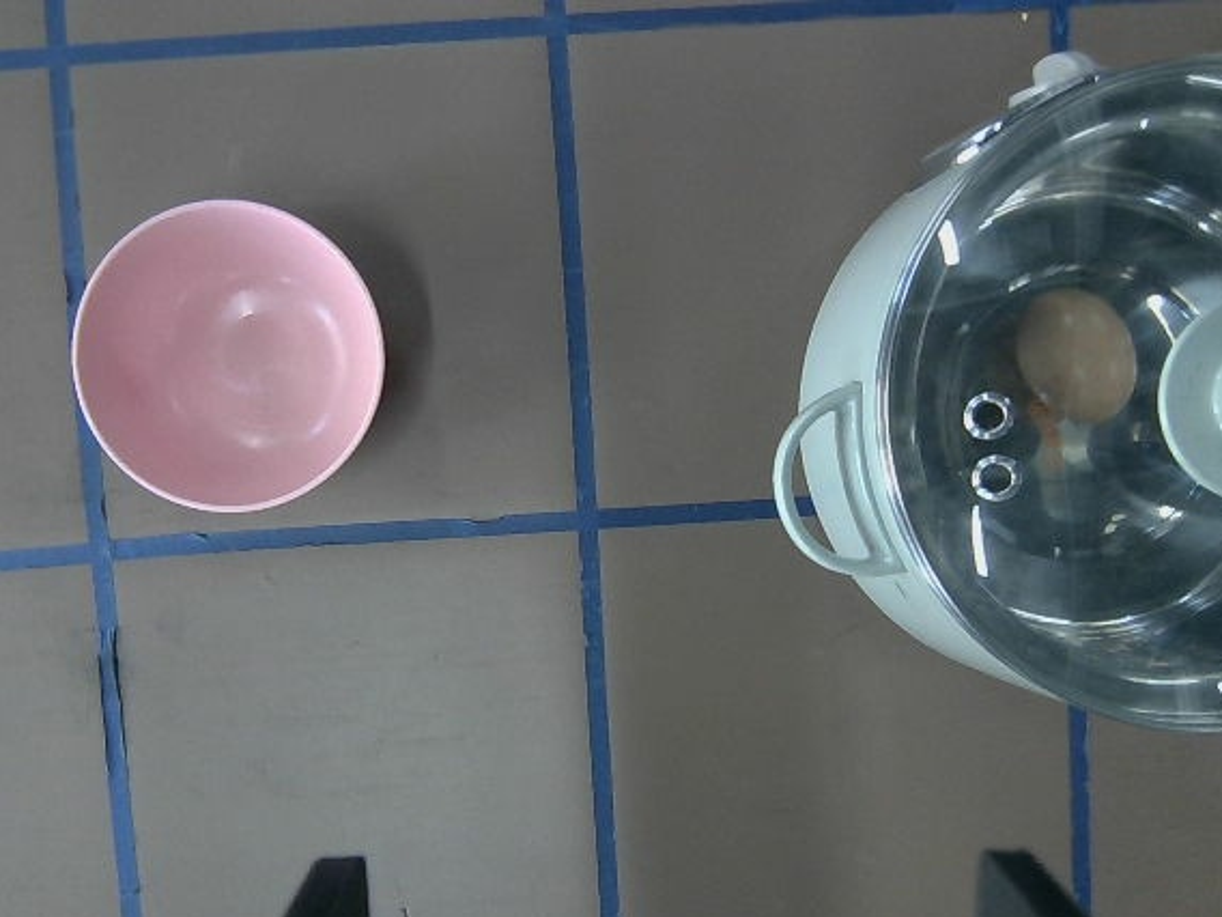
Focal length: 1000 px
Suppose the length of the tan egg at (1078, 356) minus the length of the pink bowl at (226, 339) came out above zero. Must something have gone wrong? Yes
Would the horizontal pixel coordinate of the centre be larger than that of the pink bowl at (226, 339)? Yes
